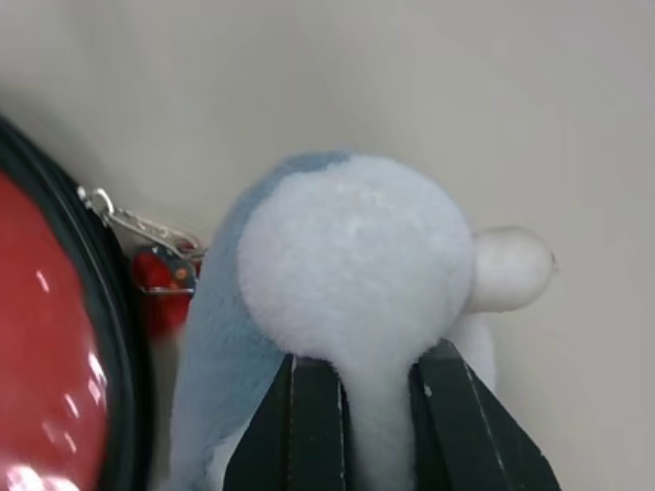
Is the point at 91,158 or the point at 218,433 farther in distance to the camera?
the point at 91,158

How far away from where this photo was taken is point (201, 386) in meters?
0.10

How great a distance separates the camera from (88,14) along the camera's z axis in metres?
0.19

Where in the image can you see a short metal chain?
(139, 227)

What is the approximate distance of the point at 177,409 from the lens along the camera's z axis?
103mm

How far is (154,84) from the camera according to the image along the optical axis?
18.8 cm

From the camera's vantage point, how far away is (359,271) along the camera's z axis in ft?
0.26

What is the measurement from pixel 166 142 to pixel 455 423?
139mm

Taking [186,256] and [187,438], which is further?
[186,256]

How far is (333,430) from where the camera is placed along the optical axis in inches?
2.65

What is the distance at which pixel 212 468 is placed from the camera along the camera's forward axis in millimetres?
90

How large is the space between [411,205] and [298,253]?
0.058 feet

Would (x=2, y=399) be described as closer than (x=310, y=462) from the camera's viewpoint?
No

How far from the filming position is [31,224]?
0.491 feet

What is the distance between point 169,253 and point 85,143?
0.04 meters

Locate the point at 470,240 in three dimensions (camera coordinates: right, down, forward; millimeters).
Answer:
(21, -1, 91)

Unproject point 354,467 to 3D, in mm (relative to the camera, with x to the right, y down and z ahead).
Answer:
(3, 28, 73)

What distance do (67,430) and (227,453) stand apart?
68mm
